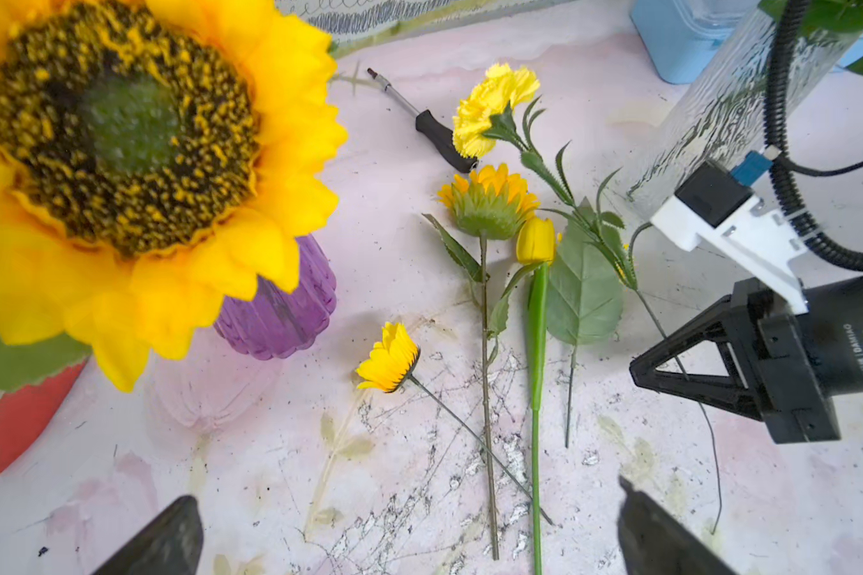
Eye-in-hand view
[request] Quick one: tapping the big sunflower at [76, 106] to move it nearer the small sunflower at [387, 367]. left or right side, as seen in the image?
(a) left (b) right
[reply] (a)
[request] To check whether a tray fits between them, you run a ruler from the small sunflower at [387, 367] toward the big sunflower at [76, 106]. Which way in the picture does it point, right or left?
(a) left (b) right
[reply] (a)
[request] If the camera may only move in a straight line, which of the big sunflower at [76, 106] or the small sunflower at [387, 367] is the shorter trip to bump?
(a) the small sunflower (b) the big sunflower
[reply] (b)
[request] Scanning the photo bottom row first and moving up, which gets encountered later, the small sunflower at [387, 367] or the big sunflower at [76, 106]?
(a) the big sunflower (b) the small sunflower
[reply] (a)
